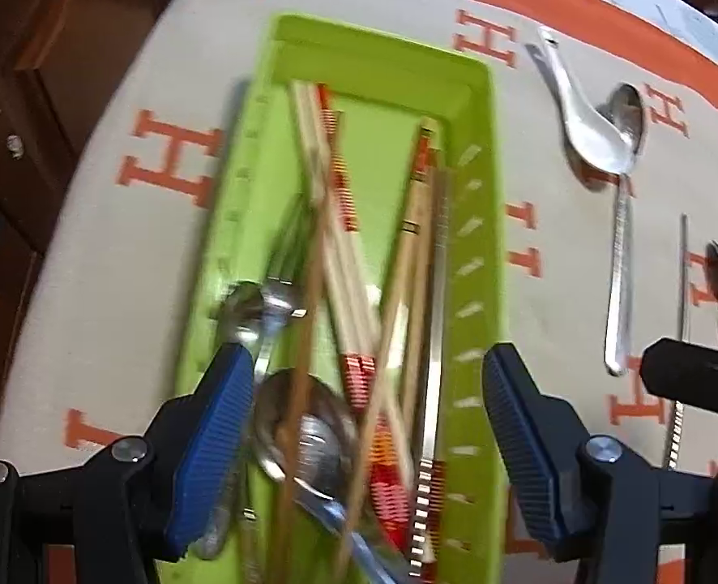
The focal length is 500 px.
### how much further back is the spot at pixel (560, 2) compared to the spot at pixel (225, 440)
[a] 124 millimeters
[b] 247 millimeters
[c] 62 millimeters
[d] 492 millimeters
[b] 247 millimeters

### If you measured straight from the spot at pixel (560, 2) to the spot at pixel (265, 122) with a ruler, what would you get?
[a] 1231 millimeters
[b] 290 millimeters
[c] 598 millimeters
[b] 290 millimeters

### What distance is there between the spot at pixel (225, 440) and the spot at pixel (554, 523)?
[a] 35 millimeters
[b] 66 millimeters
[b] 66 millimeters

